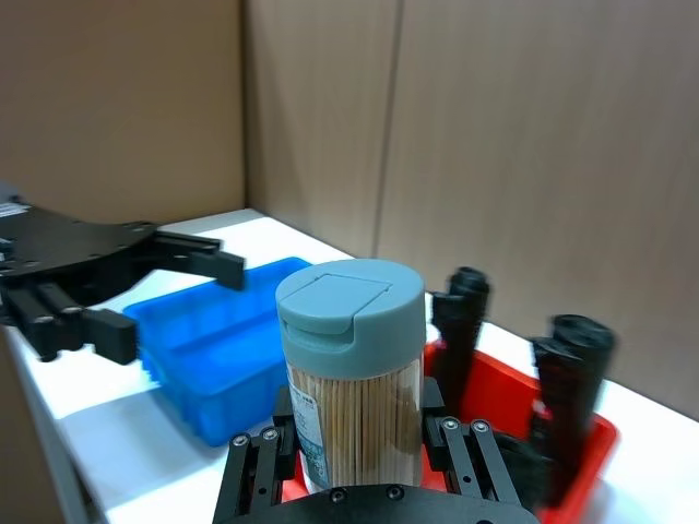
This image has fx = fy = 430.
Which one is more in the foreground, the jar located at <351, 372> or the spot at pixel <166, 150>? Format: JSON

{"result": "jar located at <351, 372>"}

Work out which of the spot at pixel <327, 326> and the spot at pixel <581, 145> is closer to the camera. Format: JSON

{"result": "spot at pixel <327, 326>"}

depth from camera for the spot at pixel <618, 489>
In mm, please. Format: JSON

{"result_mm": 385}

Where along the depth axis is the spot at pixel <129, 179>, counting from the camera in mm? Format: JSON

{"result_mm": 771}

how far is the jar located at <351, 372> from the spot at pixel <618, 489> in real life
In mm, please. Format: JSON

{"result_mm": 400}

From where this photo was taken, how far away is the spot at pixel <683, 128> in mm? Format: JSON

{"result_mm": 419}

